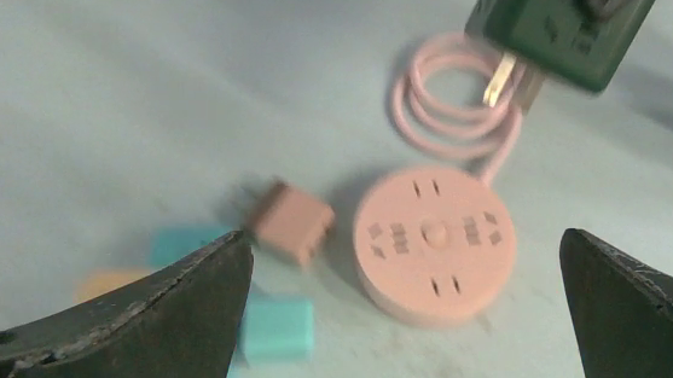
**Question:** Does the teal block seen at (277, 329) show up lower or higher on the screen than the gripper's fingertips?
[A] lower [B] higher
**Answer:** [A] lower

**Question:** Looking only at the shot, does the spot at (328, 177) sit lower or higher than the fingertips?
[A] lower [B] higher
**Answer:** [B] higher

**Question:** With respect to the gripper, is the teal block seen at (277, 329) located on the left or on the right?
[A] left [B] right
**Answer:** [A] left

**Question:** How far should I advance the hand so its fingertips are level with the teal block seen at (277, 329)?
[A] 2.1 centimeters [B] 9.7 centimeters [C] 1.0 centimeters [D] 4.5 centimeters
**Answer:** [A] 2.1 centimeters

